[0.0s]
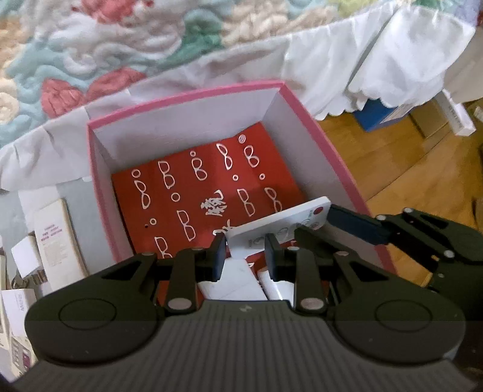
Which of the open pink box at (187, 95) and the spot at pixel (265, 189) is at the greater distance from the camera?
spot at pixel (265, 189)
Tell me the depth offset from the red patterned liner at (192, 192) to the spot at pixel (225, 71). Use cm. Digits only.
-3.9
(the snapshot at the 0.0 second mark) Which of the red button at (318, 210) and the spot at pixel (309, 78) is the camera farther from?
spot at pixel (309, 78)
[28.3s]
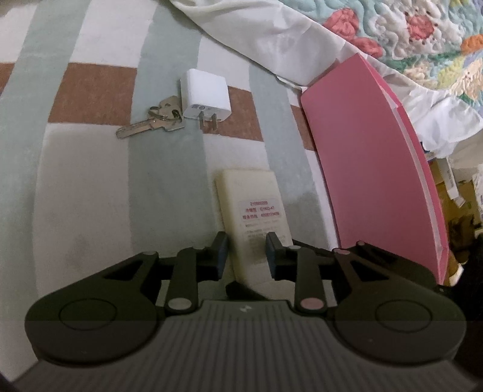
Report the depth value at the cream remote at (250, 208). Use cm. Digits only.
17.4
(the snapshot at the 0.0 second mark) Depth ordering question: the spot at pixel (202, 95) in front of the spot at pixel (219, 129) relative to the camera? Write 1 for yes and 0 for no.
1
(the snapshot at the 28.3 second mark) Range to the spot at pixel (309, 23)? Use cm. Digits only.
20.9
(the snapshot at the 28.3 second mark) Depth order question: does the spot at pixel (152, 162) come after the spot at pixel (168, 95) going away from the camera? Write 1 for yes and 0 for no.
0
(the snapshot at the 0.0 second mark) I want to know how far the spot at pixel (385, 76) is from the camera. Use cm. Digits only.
28.2
